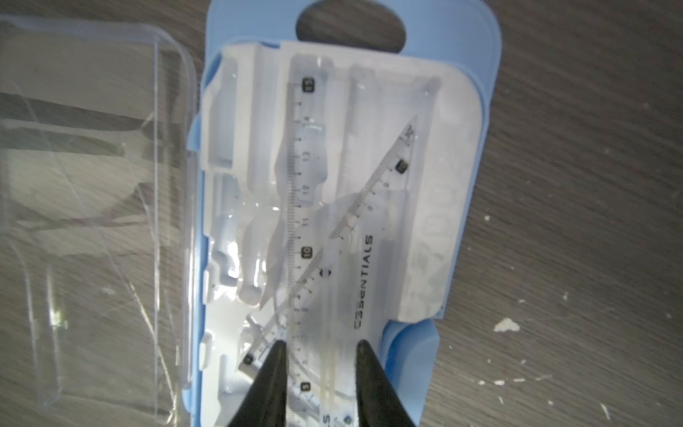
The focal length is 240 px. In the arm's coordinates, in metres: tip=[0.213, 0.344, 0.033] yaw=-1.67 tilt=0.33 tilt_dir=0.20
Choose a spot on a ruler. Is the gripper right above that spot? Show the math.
Ruler: at (316, 401)
Going straight down, the gripper lands at: (331, 351)
Offset right in the image ≈ -0.006 m
Offset up in the image ≈ -0.021 m
Image right, in the arm's axes = (cos(yaw), sin(yaw)) = (cos(-1.67), sin(-1.67)) = (-0.099, -0.995)
Image up, in the arm's axes = (-sin(yaw), cos(yaw)) = (0.995, -0.099)
Move = offset right · image right + offset up · image up = -0.006 · (-0.099, -0.995) + (-0.021) · (0.995, -0.099) = (-0.020, 0.008) m
Target = tip + move = (0.213, 0.344) + (-0.020, 0.008) = (0.193, 0.352) m
Distance to move = √((-0.020)² + 0.008²) = 0.022 m
Lined up (within 0.02 m)? 0.022 ≥ 0.02, so no
